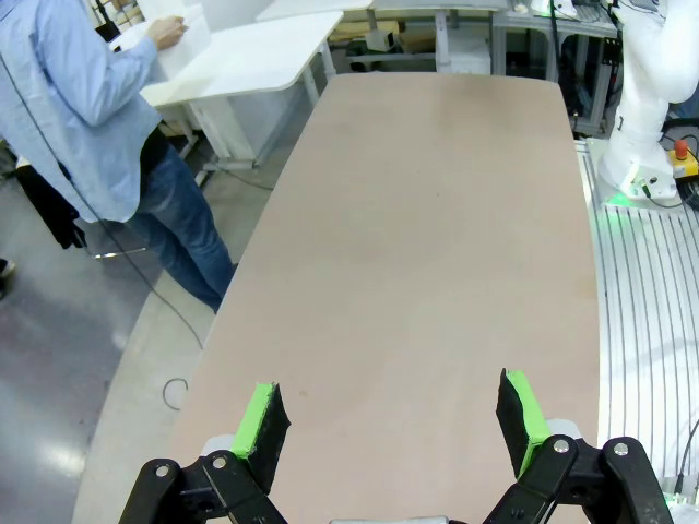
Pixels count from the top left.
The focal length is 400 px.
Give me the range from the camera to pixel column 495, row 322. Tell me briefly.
From the lens, pixel column 495, row 322 is about 54 centimeters away.

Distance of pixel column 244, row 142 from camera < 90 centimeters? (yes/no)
no

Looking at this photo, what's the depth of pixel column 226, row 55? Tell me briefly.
In this image, the depth of pixel column 226, row 55 is roughly 132 centimeters.

